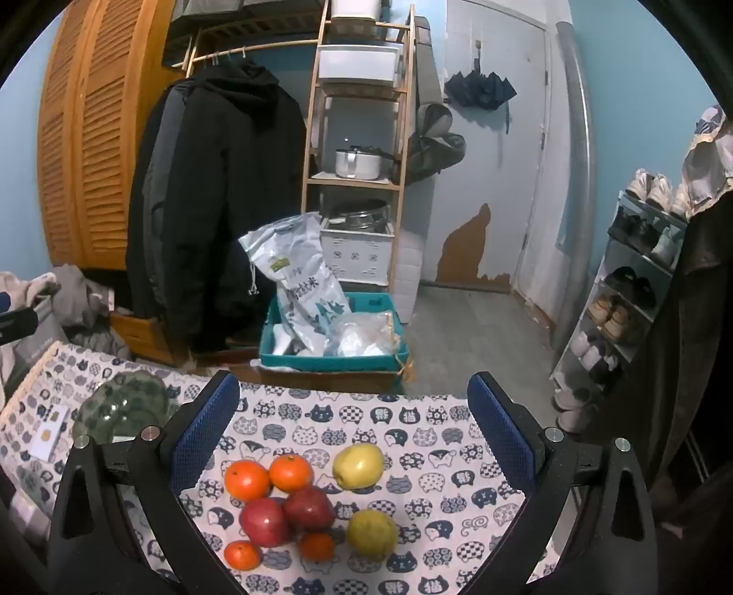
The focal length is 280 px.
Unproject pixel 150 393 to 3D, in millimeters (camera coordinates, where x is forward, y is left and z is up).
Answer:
(439, 415, -198)

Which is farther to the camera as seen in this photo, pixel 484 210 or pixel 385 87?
pixel 484 210

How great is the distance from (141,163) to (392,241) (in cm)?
79.1

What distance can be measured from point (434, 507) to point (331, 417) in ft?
0.775

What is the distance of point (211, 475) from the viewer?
0.327m

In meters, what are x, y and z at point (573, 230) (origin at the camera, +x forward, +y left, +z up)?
(1.242, -1.265, 0.377)

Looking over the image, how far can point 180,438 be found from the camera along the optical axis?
64 mm

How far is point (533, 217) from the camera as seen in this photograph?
1534 millimetres

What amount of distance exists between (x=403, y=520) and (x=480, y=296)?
1.658 metres

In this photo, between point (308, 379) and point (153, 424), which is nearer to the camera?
point (153, 424)

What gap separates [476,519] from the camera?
0.950ft

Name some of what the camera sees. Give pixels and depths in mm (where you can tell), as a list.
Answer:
- bowl [126,405]: 405 mm
- white card [48,433]

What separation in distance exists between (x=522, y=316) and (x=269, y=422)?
5.374ft

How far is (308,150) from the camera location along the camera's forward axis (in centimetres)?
75.4

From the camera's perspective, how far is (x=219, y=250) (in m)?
0.697

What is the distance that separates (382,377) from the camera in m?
0.672

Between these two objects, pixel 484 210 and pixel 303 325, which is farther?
pixel 484 210

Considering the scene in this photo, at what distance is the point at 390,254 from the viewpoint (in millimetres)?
846
